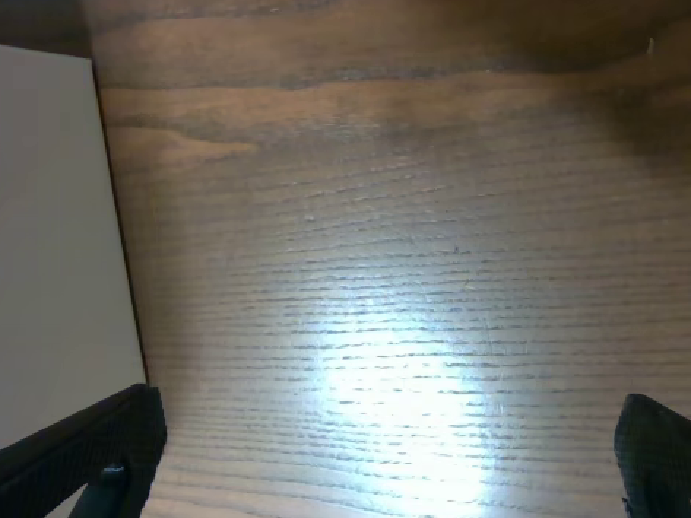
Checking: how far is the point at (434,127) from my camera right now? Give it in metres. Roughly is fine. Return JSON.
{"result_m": 0.17}
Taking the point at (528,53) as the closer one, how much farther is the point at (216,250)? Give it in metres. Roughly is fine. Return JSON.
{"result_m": 0.05}
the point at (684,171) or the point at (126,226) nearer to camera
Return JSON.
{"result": "point at (684,171)"}
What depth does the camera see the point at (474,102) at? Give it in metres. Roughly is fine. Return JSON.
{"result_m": 0.16}
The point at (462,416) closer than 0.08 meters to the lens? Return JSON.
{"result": false}
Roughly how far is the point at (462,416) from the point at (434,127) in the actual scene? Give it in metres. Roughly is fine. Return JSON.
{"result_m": 0.12}
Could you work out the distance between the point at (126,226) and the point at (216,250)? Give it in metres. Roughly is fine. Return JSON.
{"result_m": 0.04}
